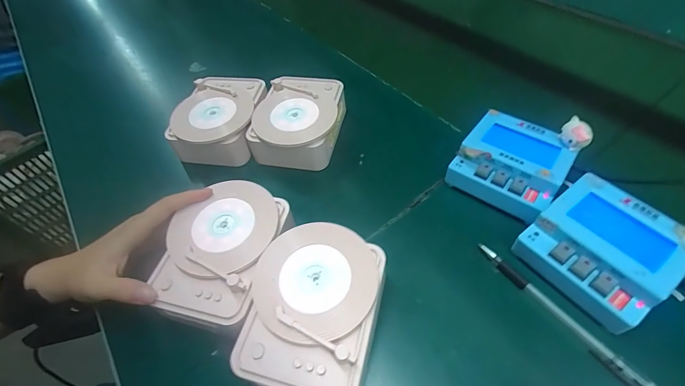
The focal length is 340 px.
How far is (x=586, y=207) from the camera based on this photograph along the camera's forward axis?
0.302m

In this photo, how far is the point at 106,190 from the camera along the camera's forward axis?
61.01 inches

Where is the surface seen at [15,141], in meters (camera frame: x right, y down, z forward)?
(-1.226, -0.192, 1.266)

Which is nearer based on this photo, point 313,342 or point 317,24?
point 313,342

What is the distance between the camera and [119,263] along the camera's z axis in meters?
0.297

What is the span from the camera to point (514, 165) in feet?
1.108

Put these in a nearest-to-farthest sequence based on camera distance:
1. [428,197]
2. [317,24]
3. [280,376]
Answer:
1. [280,376]
2. [428,197]
3. [317,24]

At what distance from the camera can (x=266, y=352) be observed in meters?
0.251

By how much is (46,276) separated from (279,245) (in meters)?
0.206

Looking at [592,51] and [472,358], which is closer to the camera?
[472,358]

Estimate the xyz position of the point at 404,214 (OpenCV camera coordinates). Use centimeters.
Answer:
(6.6, 2.3, 36.3)

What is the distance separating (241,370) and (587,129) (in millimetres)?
375

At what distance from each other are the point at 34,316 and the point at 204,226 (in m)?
0.177

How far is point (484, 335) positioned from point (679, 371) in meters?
0.164

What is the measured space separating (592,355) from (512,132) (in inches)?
8.74

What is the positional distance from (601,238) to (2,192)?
1449mm

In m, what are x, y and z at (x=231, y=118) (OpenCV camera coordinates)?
(-0.134, -0.089, 0.406)

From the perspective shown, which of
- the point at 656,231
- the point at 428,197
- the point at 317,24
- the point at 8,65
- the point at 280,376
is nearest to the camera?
the point at 280,376

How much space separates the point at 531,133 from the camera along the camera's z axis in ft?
1.206

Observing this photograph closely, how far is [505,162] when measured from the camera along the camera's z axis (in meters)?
0.341

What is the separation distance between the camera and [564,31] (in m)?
0.686

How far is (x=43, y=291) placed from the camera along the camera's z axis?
29.5cm

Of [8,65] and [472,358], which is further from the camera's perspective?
[8,65]
